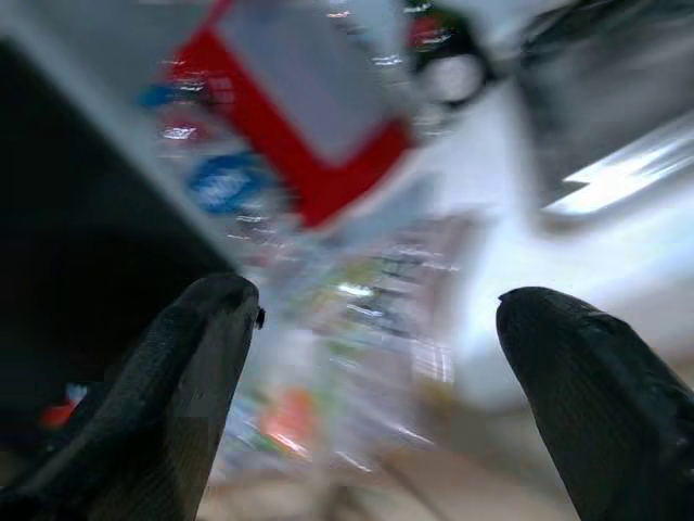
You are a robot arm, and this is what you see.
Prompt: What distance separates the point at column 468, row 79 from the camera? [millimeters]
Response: About 497 mm from the camera.

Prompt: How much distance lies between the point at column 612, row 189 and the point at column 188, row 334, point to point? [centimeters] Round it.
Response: 19 cm

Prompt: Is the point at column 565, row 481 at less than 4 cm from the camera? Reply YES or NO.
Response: NO

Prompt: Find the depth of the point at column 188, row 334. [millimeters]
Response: That's 69 mm.

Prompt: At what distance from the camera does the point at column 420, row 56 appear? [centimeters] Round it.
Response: 50 cm or so.

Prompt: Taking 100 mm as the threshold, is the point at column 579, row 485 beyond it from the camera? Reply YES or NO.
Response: NO

